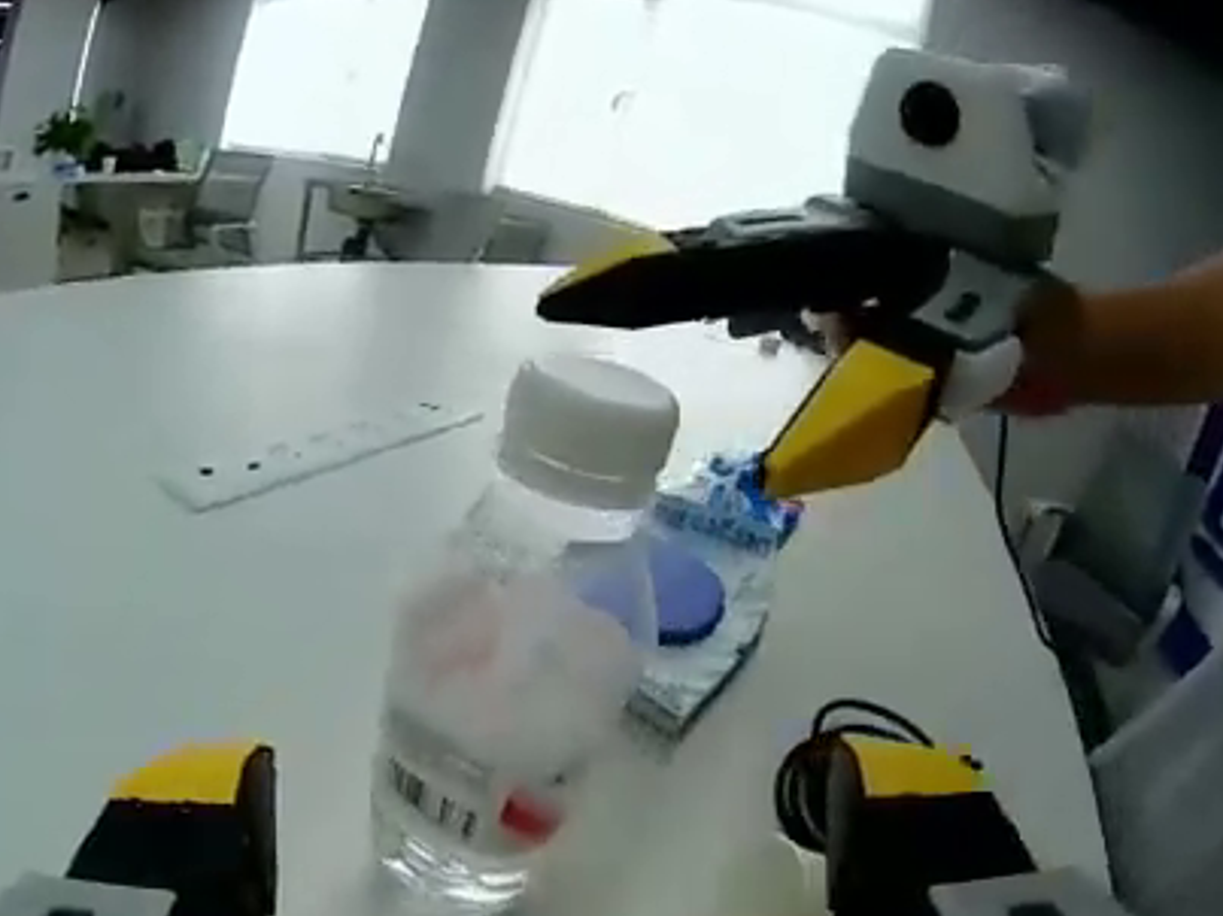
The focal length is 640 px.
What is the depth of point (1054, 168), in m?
0.142
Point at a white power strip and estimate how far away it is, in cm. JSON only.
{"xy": [226, 477], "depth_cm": 36.9}
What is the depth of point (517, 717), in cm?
12.2
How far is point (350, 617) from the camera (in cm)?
29.3
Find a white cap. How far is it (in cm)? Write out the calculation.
Location: (590, 429)
Endpoints: (507, 408), (665, 453)
Apparent size = sqrt((665 - 507)^2 + (453 - 408)^2) = 164 px
True size ≈ 3.0 cm
Depth = focal length * true size / apparent size = 640 * 3.0 / 164 = 11.7 cm
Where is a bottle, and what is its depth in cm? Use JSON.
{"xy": [523, 635], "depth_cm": 11.9}
